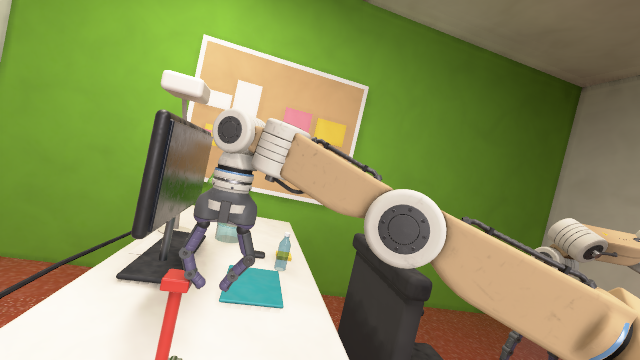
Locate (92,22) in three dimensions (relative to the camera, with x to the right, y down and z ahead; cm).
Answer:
(-186.0, -128.8, 218.4)

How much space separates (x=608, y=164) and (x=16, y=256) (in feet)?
18.860

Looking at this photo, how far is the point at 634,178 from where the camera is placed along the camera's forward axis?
2687mm

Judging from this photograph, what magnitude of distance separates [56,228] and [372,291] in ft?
8.946

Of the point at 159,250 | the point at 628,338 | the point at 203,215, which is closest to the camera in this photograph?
the point at 628,338

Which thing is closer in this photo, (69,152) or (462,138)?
(69,152)

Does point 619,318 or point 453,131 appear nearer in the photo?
point 619,318

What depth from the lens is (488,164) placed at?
3118mm

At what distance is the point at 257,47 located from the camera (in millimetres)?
2471

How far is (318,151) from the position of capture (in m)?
0.350

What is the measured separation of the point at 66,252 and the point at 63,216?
1.023ft

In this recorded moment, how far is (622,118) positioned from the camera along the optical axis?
2.879 meters

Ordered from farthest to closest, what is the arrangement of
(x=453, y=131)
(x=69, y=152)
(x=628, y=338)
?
(x=453, y=131) > (x=69, y=152) > (x=628, y=338)

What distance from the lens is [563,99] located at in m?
3.275

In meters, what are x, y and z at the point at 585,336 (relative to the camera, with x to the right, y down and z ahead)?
(0.255, 0.150, 0.256)

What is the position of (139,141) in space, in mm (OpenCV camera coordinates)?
(-1573, -335, 2327)

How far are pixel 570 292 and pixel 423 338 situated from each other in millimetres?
2602

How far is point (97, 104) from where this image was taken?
223.8 cm

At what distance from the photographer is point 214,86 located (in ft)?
7.848

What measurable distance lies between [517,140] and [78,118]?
4.461 meters

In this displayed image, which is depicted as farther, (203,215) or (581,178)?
(581,178)

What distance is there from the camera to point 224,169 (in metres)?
0.391

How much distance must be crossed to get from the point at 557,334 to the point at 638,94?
4134mm
